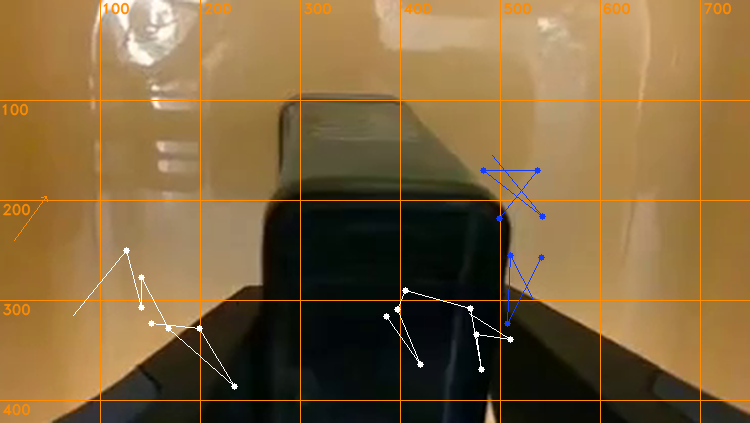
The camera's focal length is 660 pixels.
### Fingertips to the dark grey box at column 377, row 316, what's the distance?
0.026 m

